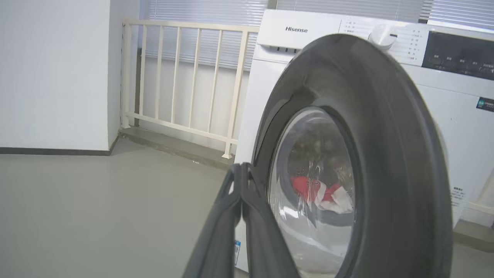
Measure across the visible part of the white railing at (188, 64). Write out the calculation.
Real size ≈ 71.5 cm
Opposite edges: (184, 131), (191, 22)
Size in pixels = √((191 - 184)² + (131 - 22)²) = 109 px
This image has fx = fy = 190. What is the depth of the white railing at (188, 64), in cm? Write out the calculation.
Distance = focal length × real size / size in pixels = 190 × 71.5 / 109 = 124.6 cm
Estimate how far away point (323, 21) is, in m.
0.440
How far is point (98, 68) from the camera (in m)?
1.150
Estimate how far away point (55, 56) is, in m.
1.075
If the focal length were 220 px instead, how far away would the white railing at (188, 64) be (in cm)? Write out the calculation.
Distance = focal length × real size / size in pixels = 220 × 71.5 / 109 = 144.3 cm
